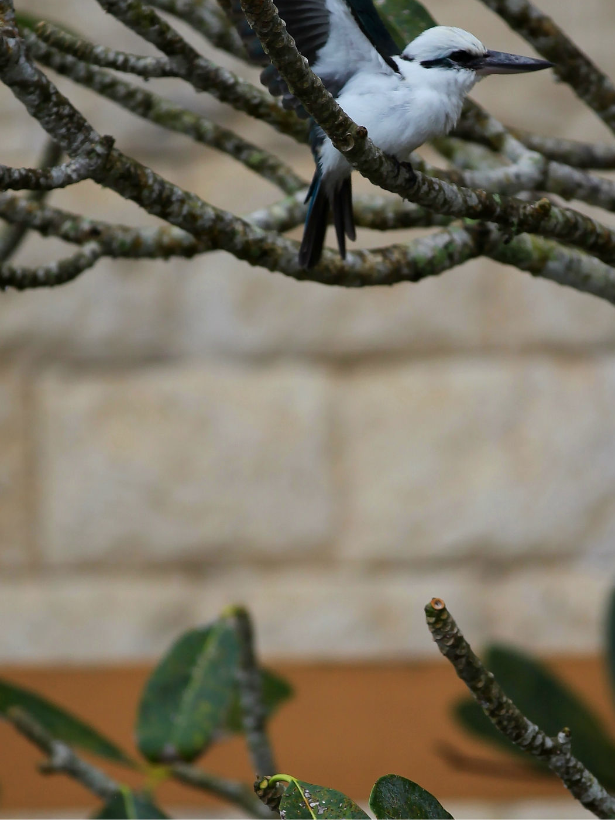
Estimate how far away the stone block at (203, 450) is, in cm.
1866.6
